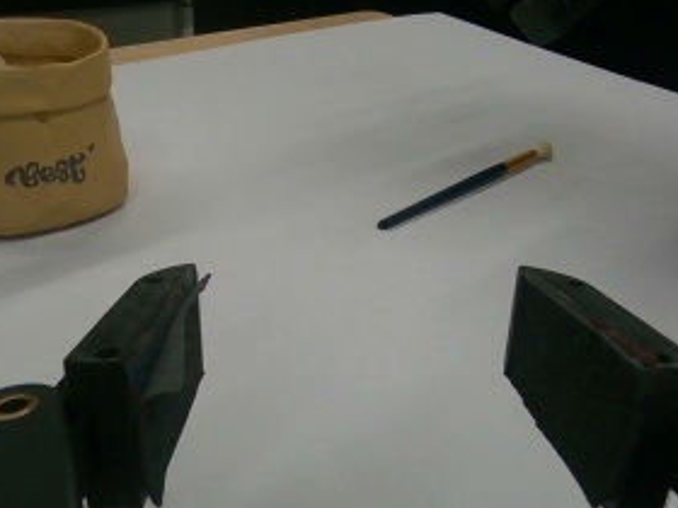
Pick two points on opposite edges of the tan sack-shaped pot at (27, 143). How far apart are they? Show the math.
Real size ≈ 10.0 cm
Opposite edges: (5, 19), (39, 230)
Size in the image = √((39 - 5)² + (230 - 19)²) = 214 px
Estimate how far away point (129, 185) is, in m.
0.290
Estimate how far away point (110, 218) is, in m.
0.264
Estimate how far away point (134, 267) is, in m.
0.238
